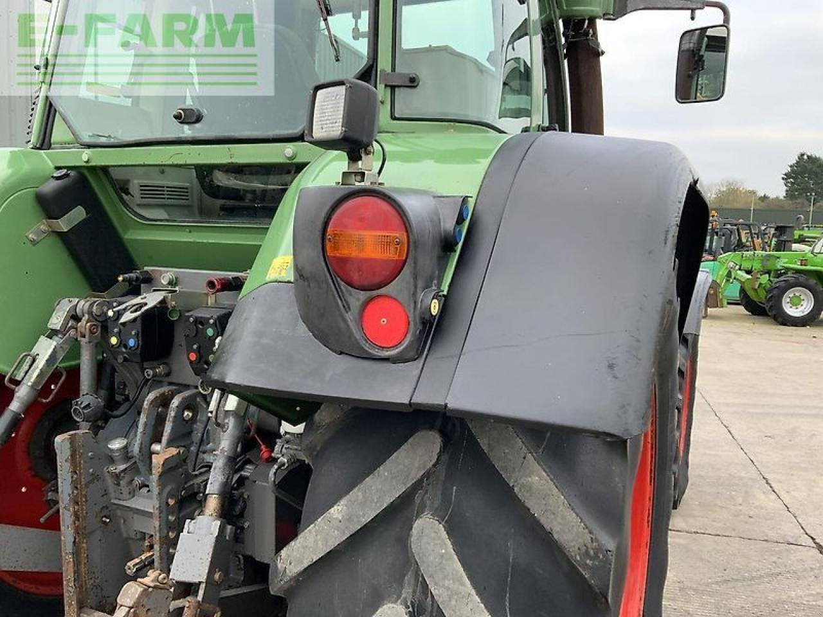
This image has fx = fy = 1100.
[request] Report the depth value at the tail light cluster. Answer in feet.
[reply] 6.0
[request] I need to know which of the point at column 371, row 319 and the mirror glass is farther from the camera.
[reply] mirror glass
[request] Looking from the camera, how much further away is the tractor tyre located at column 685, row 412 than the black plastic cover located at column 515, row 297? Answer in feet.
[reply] 7.5
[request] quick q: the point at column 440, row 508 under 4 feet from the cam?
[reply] no
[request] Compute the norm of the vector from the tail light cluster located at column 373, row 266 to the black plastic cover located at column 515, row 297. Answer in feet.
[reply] 0.8
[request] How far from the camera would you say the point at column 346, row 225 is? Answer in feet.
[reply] 6.1
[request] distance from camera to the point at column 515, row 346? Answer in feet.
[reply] 6.0
